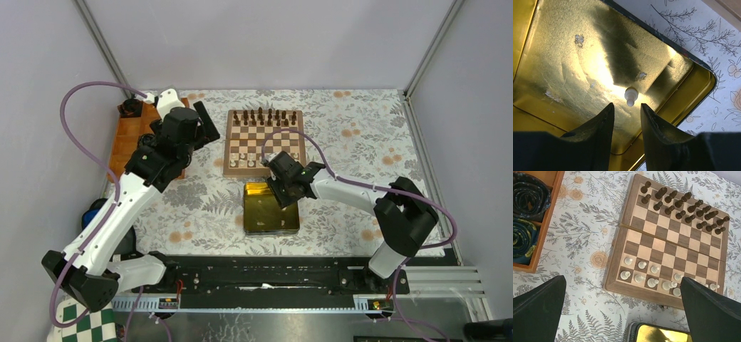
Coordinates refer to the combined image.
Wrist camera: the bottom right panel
Estimate the distance from the camera to the surface at 576,248.
around 17.3 inches

Which is nearest the camera out of the surface at 594,231 and the surface at 541,232?
the surface at 541,232

Distance from the surface at 576,248 to the surface at 541,232?
around 3.4 inches

How far off is the surface at 680,214 from the surface at 594,231?
around 8.3 inches

In three-dimensional space, how far apart are the surface at 674,201 and the surface at 630,220?
around 5.4 inches

Give the depth of the surface at 630,220 relative to the camera.
around 18.2 inches

Could you estimate how far the surface at 674,201 is from the camera?
around 20.2 inches

